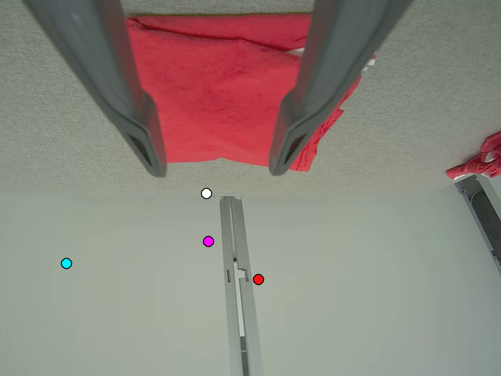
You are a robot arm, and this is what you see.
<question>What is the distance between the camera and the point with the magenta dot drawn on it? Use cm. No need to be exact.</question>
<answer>Roughly 78 centimetres from the viewpoint.</answer>
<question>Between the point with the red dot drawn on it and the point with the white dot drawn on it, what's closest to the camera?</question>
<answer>That would be the point with the white dot drawn on it.</answer>
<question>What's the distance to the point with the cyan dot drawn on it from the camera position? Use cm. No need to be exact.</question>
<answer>Roughly 64 centimetres.</answer>
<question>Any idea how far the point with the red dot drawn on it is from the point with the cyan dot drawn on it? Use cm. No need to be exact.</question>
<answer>About 54 centimetres.</answer>
